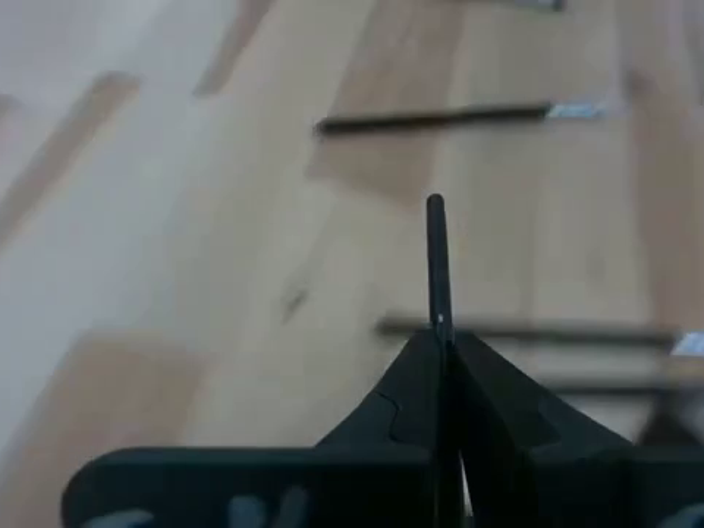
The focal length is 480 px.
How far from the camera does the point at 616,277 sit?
172mm

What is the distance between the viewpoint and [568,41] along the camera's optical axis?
245 millimetres

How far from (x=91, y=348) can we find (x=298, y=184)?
0.276 feet

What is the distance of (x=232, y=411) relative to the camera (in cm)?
13.7

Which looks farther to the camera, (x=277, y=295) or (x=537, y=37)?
(x=537, y=37)

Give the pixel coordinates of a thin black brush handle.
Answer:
[437, 255]

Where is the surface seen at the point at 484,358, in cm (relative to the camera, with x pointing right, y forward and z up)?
(2.5, 8.7, -1.8)

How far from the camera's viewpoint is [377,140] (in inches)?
7.63

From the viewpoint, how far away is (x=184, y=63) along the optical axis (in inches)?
7.98

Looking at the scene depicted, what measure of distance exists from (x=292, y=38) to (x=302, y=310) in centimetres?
13.4

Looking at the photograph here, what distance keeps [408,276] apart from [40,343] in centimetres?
11.0

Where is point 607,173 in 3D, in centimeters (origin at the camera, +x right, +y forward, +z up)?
(11.3, 19.9, 4.0)

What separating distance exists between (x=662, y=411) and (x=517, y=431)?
12.2cm

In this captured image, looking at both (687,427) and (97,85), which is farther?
(97,85)

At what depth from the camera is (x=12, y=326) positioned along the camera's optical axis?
0.470ft

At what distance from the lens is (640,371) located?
0.154 metres

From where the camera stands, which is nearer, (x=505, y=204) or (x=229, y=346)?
(x=229, y=346)

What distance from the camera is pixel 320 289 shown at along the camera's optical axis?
15.8 cm
